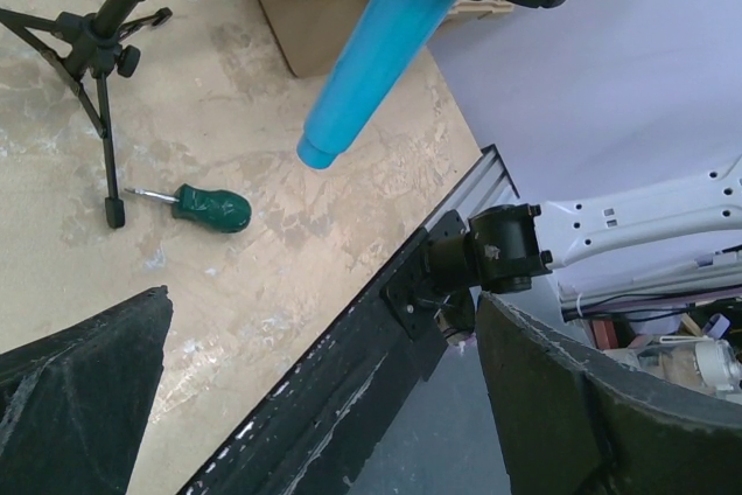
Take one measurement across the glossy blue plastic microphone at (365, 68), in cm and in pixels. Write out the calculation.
Physical size: about 3.0 cm
Endpoints: (342, 53), (392, 86)
Size in the image = sqrt((392 - 342)^2 + (86 - 53)^2) = 60 px
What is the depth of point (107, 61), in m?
0.317
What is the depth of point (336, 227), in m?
0.520
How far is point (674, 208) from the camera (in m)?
0.423
